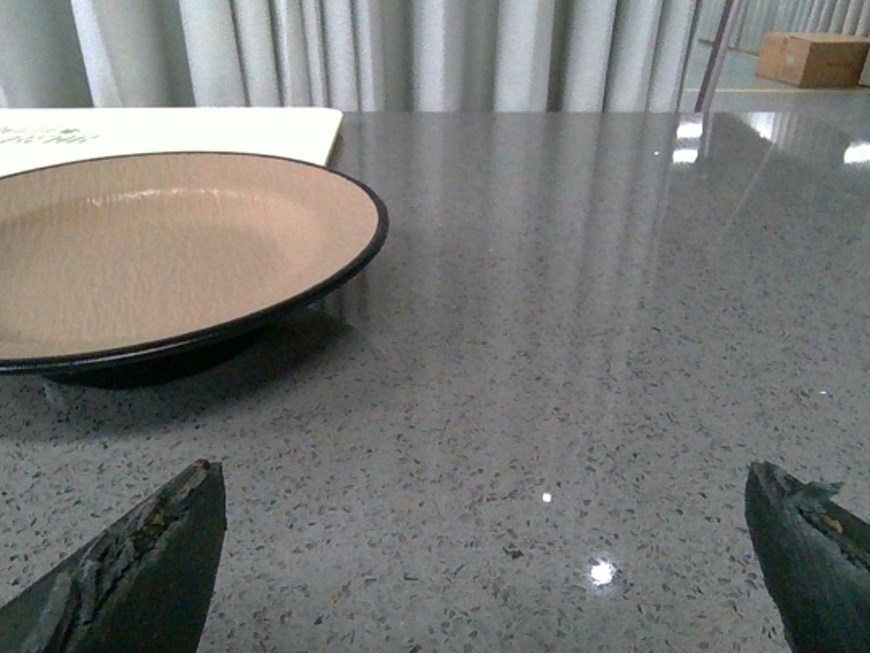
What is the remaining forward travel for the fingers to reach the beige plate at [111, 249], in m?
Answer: 0.23 m.
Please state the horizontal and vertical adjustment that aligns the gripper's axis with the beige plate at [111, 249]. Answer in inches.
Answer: Left by 7 in, down by 2 in.
